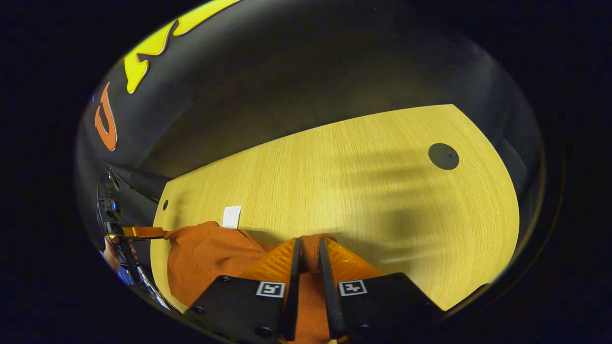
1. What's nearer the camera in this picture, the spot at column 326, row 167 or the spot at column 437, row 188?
spot at column 437, row 188
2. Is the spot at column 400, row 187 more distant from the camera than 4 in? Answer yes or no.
yes
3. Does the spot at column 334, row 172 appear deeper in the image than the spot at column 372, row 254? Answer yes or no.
yes
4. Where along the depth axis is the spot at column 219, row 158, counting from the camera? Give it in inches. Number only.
16.4
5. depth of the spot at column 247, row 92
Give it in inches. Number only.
9.4
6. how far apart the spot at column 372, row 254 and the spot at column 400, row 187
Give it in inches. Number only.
4.6
